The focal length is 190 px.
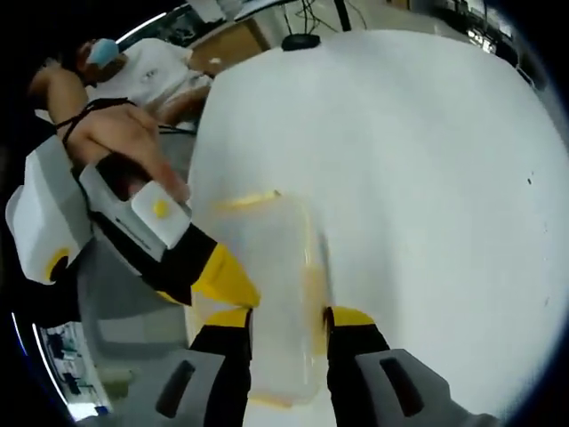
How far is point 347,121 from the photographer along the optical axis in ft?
0.719

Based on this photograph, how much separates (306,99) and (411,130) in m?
0.165

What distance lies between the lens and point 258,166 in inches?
9.71

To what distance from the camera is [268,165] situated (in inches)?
9.53

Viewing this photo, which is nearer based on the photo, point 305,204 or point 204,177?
point 305,204

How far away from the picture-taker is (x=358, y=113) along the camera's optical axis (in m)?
0.216

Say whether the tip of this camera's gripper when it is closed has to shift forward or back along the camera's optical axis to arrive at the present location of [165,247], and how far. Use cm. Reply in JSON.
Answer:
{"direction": "back", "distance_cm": 5.9}

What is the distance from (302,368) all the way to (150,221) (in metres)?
0.208

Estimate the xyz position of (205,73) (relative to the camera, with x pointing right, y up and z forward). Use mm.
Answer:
(-381, 684, 626)

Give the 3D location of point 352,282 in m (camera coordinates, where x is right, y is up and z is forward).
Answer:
(0.065, -0.063, 0.172)

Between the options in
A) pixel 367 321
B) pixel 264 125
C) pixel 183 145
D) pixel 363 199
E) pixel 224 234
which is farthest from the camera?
pixel 183 145

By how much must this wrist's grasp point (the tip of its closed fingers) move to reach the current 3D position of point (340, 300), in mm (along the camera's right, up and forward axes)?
(43, -26, 44)

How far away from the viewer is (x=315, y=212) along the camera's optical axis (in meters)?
0.204

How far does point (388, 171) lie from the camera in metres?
0.186

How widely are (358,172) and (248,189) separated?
0.140 m

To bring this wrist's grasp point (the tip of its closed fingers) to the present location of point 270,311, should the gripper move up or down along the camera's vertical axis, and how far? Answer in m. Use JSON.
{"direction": "down", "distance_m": 0.049}

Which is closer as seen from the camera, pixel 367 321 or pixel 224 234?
pixel 367 321

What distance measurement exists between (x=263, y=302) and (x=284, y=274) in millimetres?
42

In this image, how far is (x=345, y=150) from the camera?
21.0cm

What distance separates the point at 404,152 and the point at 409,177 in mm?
34

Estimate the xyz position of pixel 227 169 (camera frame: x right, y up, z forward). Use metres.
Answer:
(-0.090, 0.075, 0.267)

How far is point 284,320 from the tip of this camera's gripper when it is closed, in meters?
0.081

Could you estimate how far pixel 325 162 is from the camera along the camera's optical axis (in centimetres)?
21.5

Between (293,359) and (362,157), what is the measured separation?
0.246 meters

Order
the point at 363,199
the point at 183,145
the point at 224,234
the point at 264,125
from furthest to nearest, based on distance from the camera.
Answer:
the point at 183,145
the point at 264,125
the point at 224,234
the point at 363,199

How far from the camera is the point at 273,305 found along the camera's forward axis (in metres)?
0.194

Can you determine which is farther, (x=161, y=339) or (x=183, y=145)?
(x=183, y=145)
